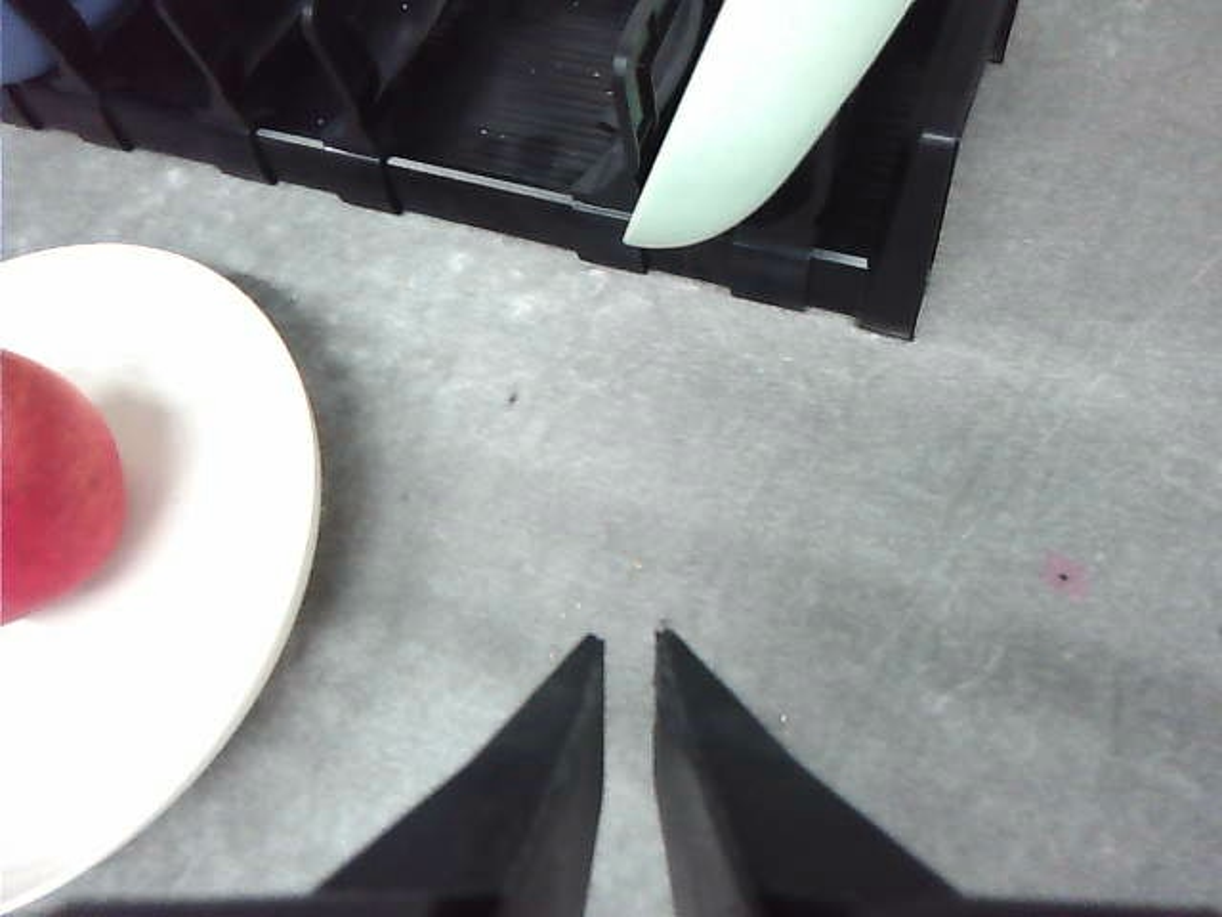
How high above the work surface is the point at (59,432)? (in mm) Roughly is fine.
Approximately 46 millimetres
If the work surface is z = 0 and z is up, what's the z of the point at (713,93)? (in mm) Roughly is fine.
Approximately 116 millimetres
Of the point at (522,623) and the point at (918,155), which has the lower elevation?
The point at (522,623)
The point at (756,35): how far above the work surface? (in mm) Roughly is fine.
Approximately 126 millimetres
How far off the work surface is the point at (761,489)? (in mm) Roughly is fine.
Approximately 0 millimetres
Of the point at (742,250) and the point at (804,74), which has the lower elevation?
The point at (742,250)
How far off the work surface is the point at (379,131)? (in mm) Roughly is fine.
Approximately 28 millimetres
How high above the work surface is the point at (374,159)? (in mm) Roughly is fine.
Approximately 23 millimetres
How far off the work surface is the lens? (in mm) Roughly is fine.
Approximately 227 millimetres
